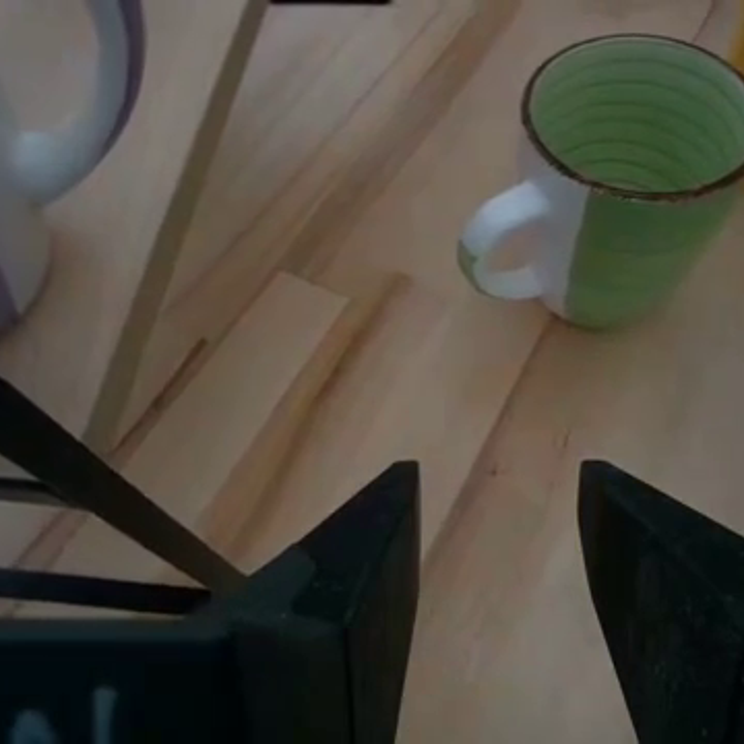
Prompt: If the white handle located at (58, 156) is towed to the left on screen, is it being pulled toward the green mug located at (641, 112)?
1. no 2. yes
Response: 1

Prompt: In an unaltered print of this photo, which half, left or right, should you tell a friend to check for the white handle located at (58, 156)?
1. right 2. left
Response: 2

